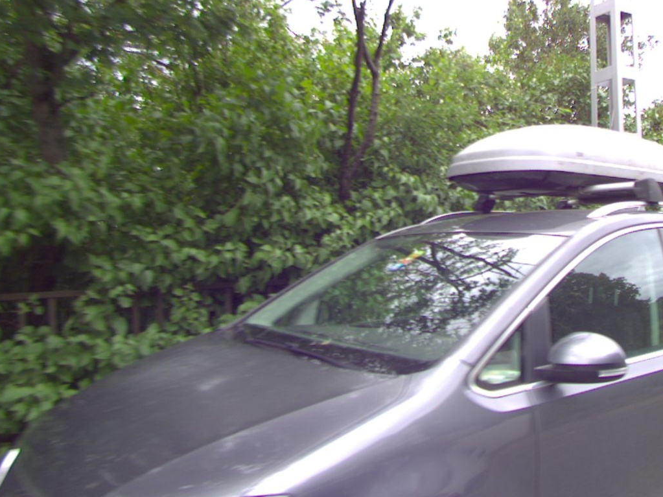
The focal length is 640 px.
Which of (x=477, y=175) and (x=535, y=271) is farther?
(x=477, y=175)

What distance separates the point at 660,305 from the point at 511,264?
0.85 metres

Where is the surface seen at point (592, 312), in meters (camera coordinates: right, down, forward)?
(1.72, 0.40, 4.03)

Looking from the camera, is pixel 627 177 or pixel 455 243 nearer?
pixel 455 243

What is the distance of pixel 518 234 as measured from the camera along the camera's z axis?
270cm

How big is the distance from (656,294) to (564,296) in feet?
1.38

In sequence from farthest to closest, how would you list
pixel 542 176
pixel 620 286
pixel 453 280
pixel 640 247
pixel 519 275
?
1. pixel 453 280
2. pixel 542 176
3. pixel 640 247
4. pixel 620 286
5. pixel 519 275

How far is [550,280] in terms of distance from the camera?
2088mm

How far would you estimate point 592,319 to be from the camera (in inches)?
154

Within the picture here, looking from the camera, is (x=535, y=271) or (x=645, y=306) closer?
(x=535, y=271)

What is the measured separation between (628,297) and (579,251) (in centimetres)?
52

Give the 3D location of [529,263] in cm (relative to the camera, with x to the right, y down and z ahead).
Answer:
(73, 5, 227)

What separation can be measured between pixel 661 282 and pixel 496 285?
3.02 feet

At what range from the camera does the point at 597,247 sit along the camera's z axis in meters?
2.86

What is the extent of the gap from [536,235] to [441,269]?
39.7 inches

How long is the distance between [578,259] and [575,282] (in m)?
0.12

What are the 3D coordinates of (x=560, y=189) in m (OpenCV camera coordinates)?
(1.24, -0.31, 3.33)

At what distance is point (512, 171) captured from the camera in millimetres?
3050

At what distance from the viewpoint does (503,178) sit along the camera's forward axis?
3186 mm

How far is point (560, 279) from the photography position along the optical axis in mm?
2215

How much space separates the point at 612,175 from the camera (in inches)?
127

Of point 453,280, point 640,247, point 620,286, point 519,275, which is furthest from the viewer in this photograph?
point 453,280

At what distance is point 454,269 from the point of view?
3.83 metres
